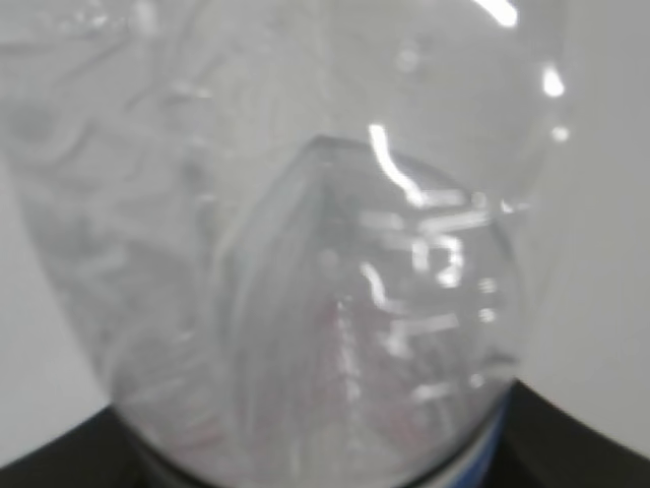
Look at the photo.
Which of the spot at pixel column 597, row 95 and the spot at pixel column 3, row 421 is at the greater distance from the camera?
The spot at pixel column 597, row 95

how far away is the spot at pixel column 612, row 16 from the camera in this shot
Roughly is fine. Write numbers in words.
Twenty-nine centimetres

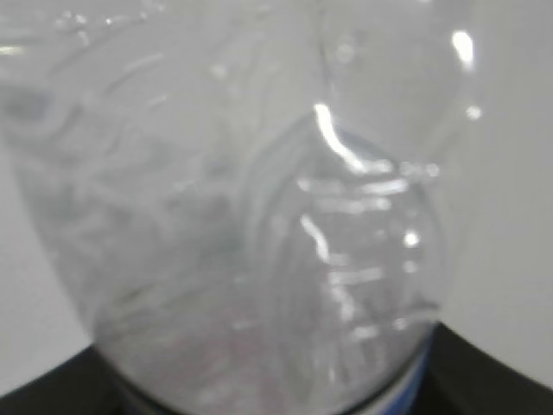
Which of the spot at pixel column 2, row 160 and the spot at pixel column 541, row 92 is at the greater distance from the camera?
The spot at pixel column 541, row 92

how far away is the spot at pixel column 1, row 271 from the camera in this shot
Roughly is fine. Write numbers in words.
Twenty-two centimetres

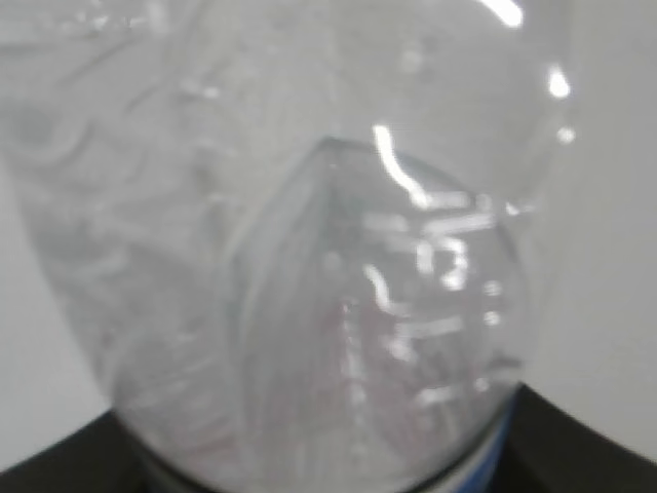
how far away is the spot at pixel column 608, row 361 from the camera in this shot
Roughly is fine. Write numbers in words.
Twenty-three centimetres

